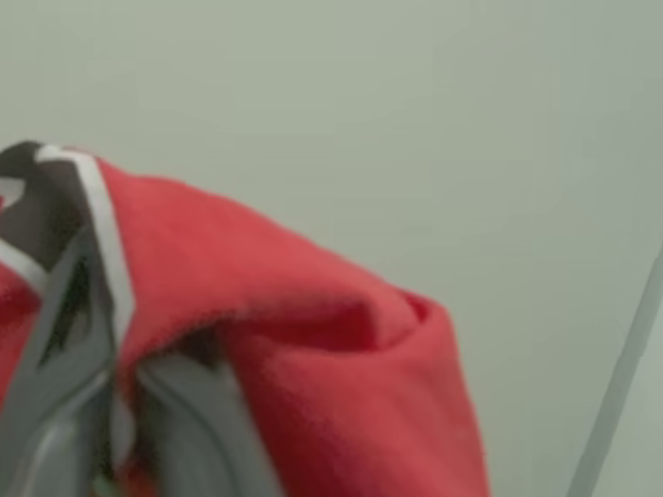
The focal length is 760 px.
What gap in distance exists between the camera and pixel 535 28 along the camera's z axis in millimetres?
892

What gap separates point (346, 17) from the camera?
2.304ft

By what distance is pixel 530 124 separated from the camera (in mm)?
930

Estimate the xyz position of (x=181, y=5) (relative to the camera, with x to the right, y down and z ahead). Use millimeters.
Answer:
(-116, -192, 581)

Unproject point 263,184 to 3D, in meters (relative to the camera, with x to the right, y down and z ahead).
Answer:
(-0.061, -0.057, 0.681)

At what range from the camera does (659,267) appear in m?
1.163

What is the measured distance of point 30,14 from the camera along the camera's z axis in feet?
1.628

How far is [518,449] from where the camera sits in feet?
3.559

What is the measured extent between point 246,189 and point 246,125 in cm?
5.5

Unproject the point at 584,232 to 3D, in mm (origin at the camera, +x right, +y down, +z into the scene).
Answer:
(308, -22, 1064)

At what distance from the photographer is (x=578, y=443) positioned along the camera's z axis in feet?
3.870

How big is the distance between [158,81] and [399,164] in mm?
296

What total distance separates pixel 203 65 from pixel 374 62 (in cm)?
19.5

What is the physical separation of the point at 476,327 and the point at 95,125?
556 mm

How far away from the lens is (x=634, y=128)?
1.087 meters

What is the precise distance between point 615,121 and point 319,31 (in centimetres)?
51.4

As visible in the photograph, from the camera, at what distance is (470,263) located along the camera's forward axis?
91.7cm
